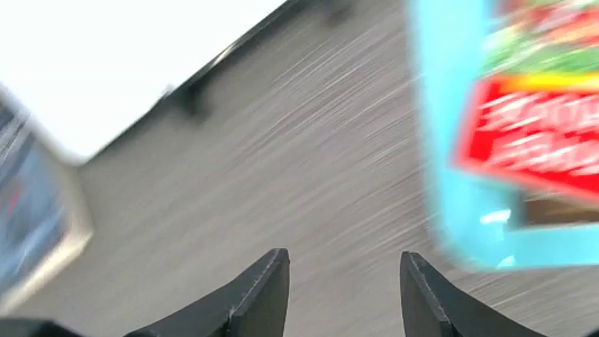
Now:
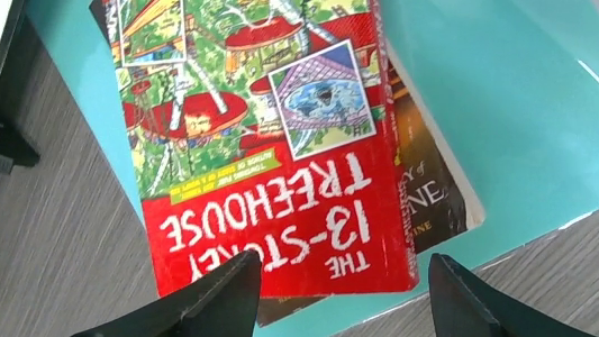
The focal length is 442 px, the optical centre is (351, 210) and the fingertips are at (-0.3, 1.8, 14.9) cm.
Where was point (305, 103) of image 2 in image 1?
out of view
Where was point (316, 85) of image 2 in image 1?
out of view
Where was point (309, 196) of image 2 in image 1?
out of view
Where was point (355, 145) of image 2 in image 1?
out of view
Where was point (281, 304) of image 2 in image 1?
[574, 212]
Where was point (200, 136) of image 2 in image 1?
[589, 38]
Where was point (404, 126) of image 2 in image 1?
out of view
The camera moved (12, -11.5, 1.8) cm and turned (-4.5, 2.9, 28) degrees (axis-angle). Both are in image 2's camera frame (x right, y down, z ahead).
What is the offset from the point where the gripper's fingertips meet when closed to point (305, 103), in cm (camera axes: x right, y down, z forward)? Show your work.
Same point in image 1: out of view, so can't triangulate
Depth by eye ≈ 18.0 cm
Right of the camera = (x - centre x) · depth / focal length = (305 - 351) · 18.0 / 442 = -1.9 cm
Down from the camera = (y - centre y) · depth / focal length = (103 - 210) · 18.0 / 442 = -4.4 cm
From the fingertips = (right, down, depth) - fingertips = (-1.9, -4.4, 18.0) - (-0.3, 1.8, 14.9) = (-1.6, -6.2, 3.1) cm
Between the fingers? no
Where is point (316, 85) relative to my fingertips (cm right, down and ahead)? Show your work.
Same point in image 1: out of view, so can't triangulate
Depth by eye ≈ 17.7 cm
Right of the camera = (x - centre x) · depth / focal length = (316 - 351) · 17.7 / 442 = -1.4 cm
Down from the camera = (y - centre y) · depth / focal length = (85 - 210) · 17.7 / 442 = -5.0 cm
From the fingertips = (right, down, depth) - fingertips = (-1.4, -5.0, 17.7) - (-0.3, 1.8, 14.9) = (-1.1, -6.8, 2.8) cm
Between the fingers? no
